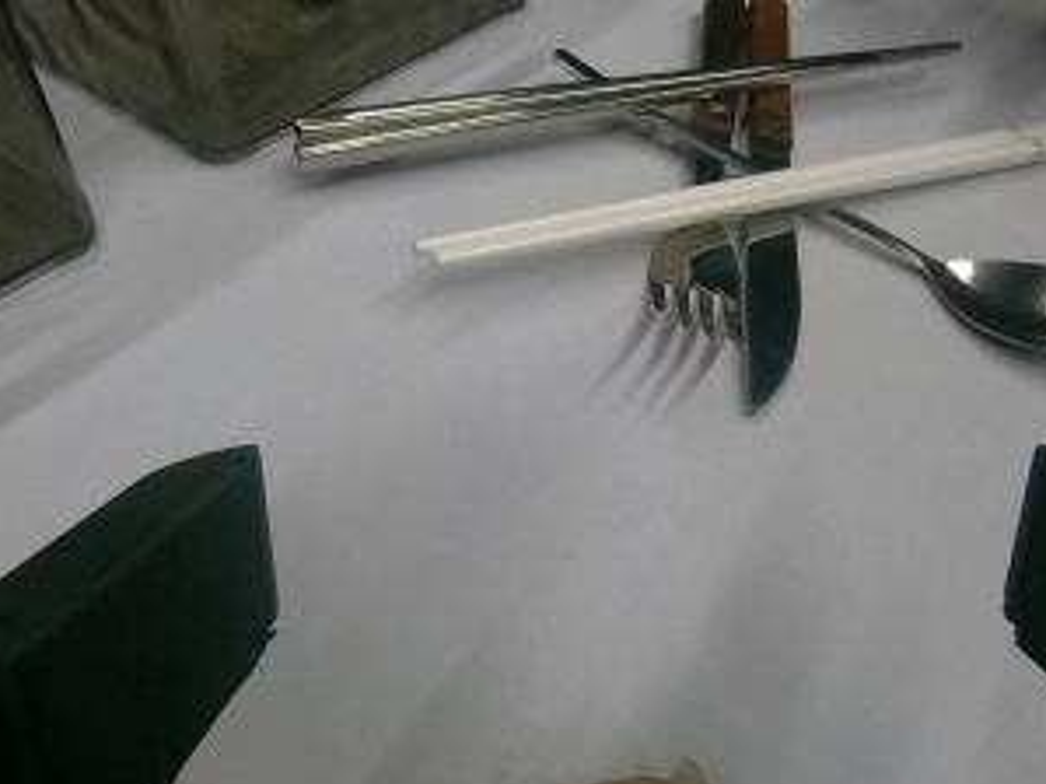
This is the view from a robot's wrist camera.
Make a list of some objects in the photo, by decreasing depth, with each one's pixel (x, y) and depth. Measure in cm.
1. knife with wooden handle: [771, 288]; 19.8 cm
2. brown plastic object: [218, 78]; 19.3 cm

